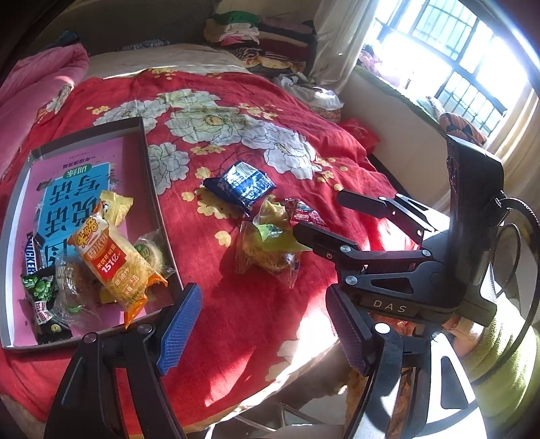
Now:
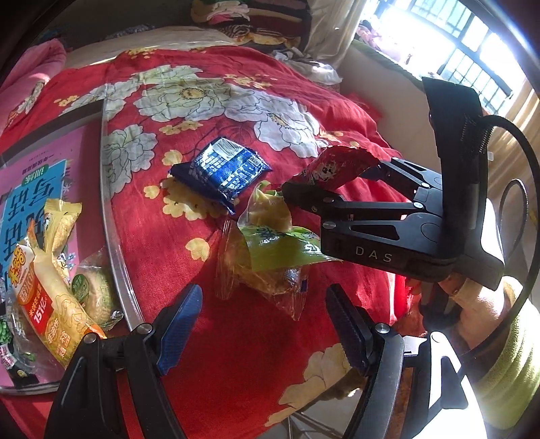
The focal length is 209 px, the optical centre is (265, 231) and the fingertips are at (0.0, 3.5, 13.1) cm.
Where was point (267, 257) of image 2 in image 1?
[272, 244]
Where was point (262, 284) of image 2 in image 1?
[268, 262]
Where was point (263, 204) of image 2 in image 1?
[270, 211]
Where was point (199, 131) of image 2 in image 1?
[223, 154]
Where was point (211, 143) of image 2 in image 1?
[234, 165]
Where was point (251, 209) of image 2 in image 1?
[262, 214]
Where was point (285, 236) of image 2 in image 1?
[285, 231]
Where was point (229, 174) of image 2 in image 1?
[246, 188]
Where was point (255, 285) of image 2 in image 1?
[263, 263]
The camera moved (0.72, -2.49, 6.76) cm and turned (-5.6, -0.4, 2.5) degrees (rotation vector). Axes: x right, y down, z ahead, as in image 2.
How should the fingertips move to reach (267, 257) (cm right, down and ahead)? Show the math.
Same point in image 1: (272, 244)
Lens distortion: small
Without the rotation = (272, 244) rotated by (5.6, 0.4, -2.5) degrees = (274, 223)
Shift in y = 223 - 257 = -34 px
Pixels from centre = 223 - 231 = -8 px
Depth = (focal length · move down - pixels from centre · move ahead) / shift = (209 · (-2.49) - (-8) · 6.76) / (-34) = (-520.41 - (-54.08)) / (-34) = -466.33 / (-34) = 13.7 cm
Right of the camera = (x - centre x) · depth / focal length = (267 - 265) · 13.7 / 209 = 0.1 cm
Down from the camera = (y - centre y) · depth / focal length = (257 - 231) · 13.7 / 209 = 1.7 cm
Offset = (right, down, depth) - fingertips = (0.1, 1.7, 13.7) - (0.0, 3.5, 13.1) = (0.1, -1.8, 0.6) cm
Would closing now pinch that exact spot? maybe
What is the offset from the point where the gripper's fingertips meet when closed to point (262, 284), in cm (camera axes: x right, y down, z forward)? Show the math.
Same point in image 1: (268, 262)
Lens distortion: small
Without the rotation = (268, 262) rotated by (5.6, 0.4, -2.5) degrees = (270, 241)
Shift in y = 241 - 284 = -43 px
Pixels from centre = 241 - 231 = 10 px
Depth = (focal length · move down - pixels from centre · move ahead) / shift = (209 · (-2.49) - 10 · 6.76) / (-43) = (-520.41 - 67.6) / (-43) = -588.01 / (-43) = 13.7 cm
Right of the camera = (x - centre x) · depth / focal length = (262 - 265) · 13.7 / 209 = -0.2 cm
Down from the camera = (y - centre y) · depth / focal length = (284 - 231) · 13.7 / 209 = 3.5 cm
Offset = (right, down, depth) - fingertips = (-0.2, 3.5, 13.7) - (0.0, 3.5, 13.1) = (-0.2, 0.0, 0.6) cm
Would closing now pinch that exact spot? maybe
